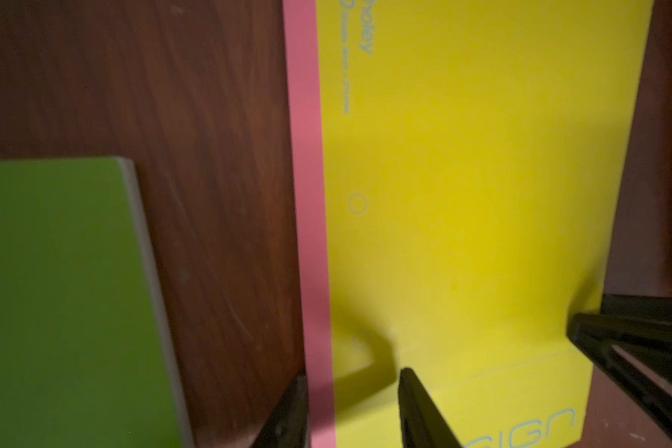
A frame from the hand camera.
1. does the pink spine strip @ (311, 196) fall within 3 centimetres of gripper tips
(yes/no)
No
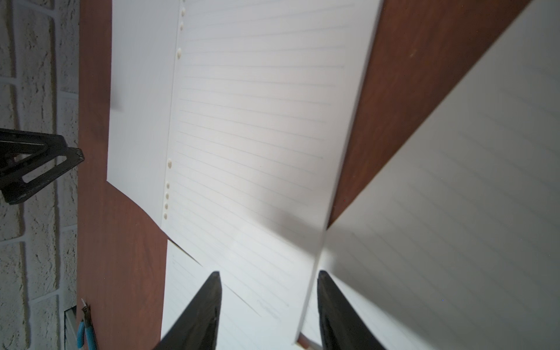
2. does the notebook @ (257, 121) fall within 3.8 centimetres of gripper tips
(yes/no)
No
